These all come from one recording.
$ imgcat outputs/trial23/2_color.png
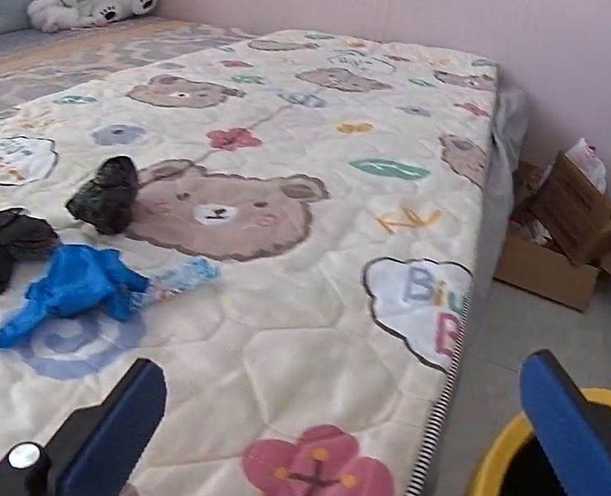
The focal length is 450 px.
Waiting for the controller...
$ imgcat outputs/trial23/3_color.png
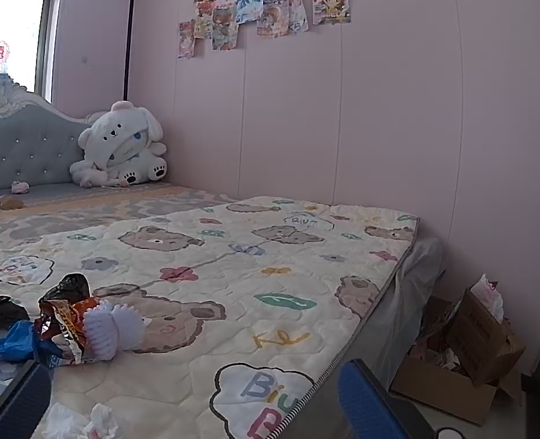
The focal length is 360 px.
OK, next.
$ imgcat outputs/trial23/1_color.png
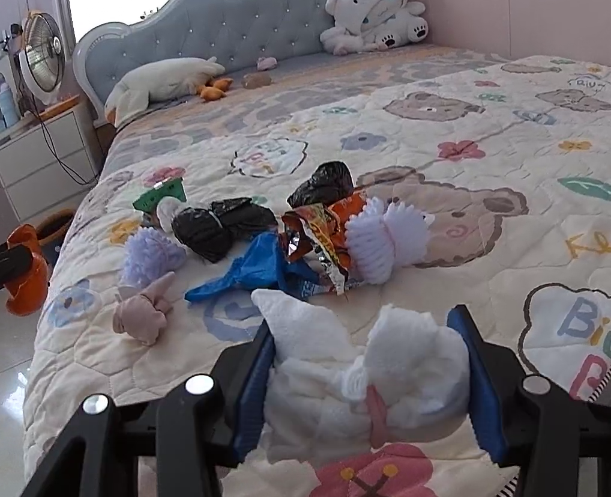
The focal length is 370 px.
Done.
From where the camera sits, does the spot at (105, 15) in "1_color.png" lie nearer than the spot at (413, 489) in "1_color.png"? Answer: no
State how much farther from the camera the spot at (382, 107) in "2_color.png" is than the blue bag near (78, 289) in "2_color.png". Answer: about 586 mm
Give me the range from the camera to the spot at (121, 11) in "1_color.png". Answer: about 1760 mm
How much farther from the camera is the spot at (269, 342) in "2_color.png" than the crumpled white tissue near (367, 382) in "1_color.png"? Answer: 227 mm
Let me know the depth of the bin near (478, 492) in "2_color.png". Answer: about 253 mm
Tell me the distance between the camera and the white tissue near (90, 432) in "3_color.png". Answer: about 221 mm
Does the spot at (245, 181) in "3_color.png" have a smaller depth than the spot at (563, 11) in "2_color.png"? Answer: no
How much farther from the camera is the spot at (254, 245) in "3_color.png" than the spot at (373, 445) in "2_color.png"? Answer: 745 mm
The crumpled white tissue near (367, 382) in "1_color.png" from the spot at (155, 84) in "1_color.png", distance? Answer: about 1891 mm
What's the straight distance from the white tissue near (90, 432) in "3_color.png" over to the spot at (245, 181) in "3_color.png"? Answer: about 1899 mm
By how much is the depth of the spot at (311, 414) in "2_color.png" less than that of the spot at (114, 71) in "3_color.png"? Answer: 2211 mm
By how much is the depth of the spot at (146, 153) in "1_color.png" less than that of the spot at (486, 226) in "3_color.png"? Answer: 439 mm
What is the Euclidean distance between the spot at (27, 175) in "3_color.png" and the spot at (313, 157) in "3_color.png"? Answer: about 1761 mm
